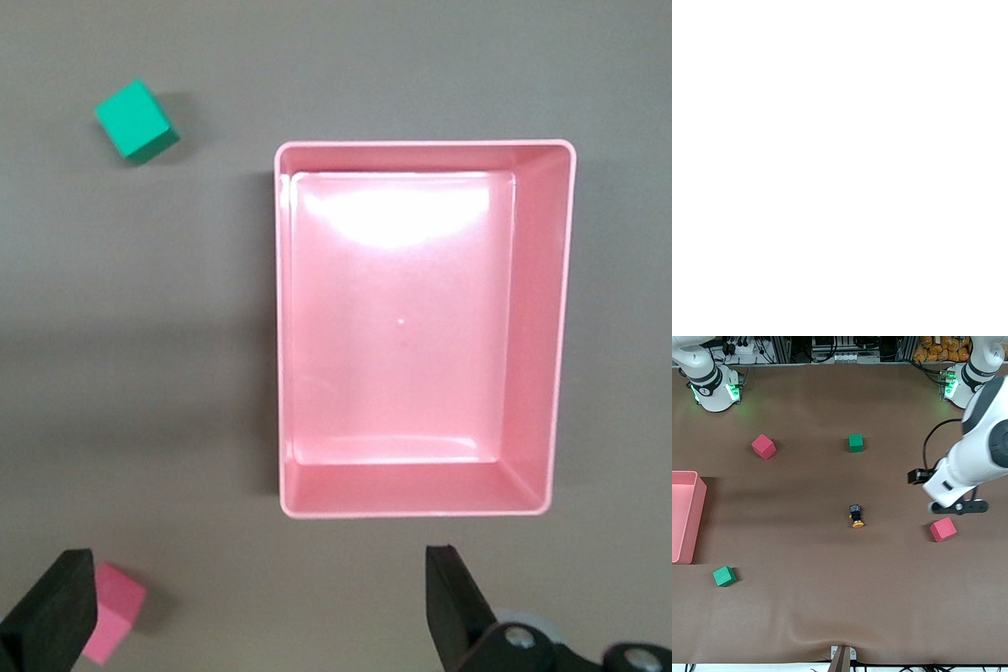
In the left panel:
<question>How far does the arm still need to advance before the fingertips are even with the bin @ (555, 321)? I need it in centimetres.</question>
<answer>32.0 centimetres.</answer>
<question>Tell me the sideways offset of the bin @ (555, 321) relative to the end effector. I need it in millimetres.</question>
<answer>234 millimetres to the right.</answer>
